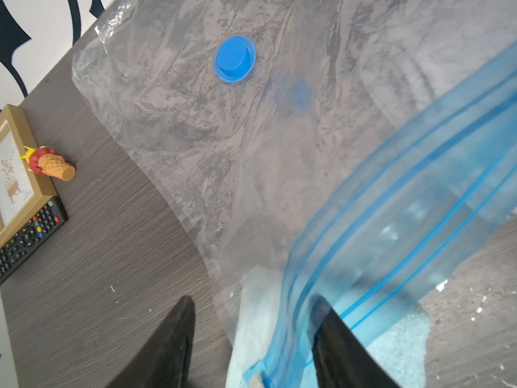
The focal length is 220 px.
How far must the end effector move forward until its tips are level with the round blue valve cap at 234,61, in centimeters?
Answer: 21.3 cm.
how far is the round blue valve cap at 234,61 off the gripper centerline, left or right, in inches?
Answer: Left 0.6 in.
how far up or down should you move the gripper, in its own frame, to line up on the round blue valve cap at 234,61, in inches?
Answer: Up 3.8 in.
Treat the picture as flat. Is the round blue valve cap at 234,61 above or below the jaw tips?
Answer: Above.
